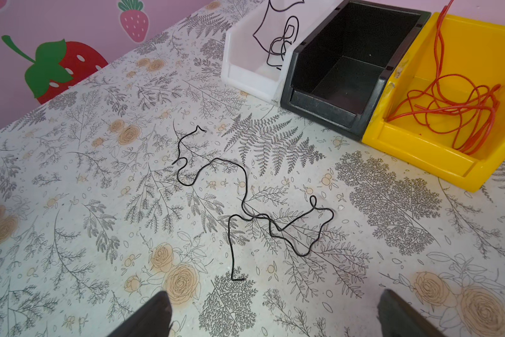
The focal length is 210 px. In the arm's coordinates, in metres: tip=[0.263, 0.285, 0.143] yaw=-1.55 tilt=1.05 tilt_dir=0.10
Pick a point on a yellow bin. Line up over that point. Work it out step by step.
Yellow bin: pixel (495, 54)
Spot straight below the gripper: (289, 318)
Offset right in the image ~ 0.263 m
Offset up in the image ~ 0.250 m
Image right, in the arm's axes = (cos(yaw), sin(yaw)) = (cos(-1.55), sin(-1.55)) = (0.021, -1.000)
Image up, in the arm's axes = (-sin(yaw), cos(yaw)) = (1.000, 0.021)
Move = offset right * image right + offset up * image up = 0.263 * (0.021, -1.000) + 0.250 * (1.000, 0.021) = (0.256, -0.258) m
New position = tip + move = (0.263, 0.285) + (0.256, -0.258) = (0.519, 0.027) m
Distance to move = sqrt(0.256**2 + (-0.258)**2) = 0.363 m
Lined up already (within 0.02 m)? 0.363 >= 0.02, so no
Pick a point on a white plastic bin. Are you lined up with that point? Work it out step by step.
White plastic bin: pixel (273, 29)
Spot straight below the gripper: (289, 318)
Offset right in the image ~ -0.009 m
Offset up in the image ~ 0.416 m
Image right, in the arm's axes = (cos(yaw), sin(yaw)) = (cos(-1.55), sin(-1.55)) = (0.021, -1.000)
Image up, in the arm's axes = (-sin(yaw), cos(yaw)) = (1.000, 0.021)
Move = offset right * image right + offset up * image up = -0.009 * (0.021, -1.000) + 0.416 * (1.000, 0.021) = (0.416, 0.018) m
New position = tip + move = (0.263, 0.285) + (0.416, 0.018) = (0.679, 0.303) m
Distance to move = sqrt(0.416**2 + 0.018**2) = 0.416 m
Lined up (within 0.02 m)? 0.416 >= 0.02, so no
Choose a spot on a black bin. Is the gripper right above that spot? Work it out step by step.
Black bin: pixel (345, 60)
Spot straight below the gripper: (289, 318)
Offset right in the image ~ 0.113 m
Offset up in the image ~ 0.359 m
Image right, in the arm's axes = (cos(yaw), sin(yaw)) = (cos(-1.55), sin(-1.55)) = (0.021, -1.000)
Image up, in the arm's axes = (-sin(yaw), cos(yaw)) = (1.000, 0.021)
Move = offset right * image right + offset up * image up = 0.113 * (0.021, -1.000) + 0.359 * (1.000, 0.021) = (0.361, -0.105) m
New position = tip + move = (0.263, 0.285) + (0.361, -0.105) = (0.624, 0.180) m
Distance to move = sqrt(0.361**2 + (-0.105)**2) = 0.376 m
Lined up (within 0.02 m)? 0.376 >= 0.02, so no
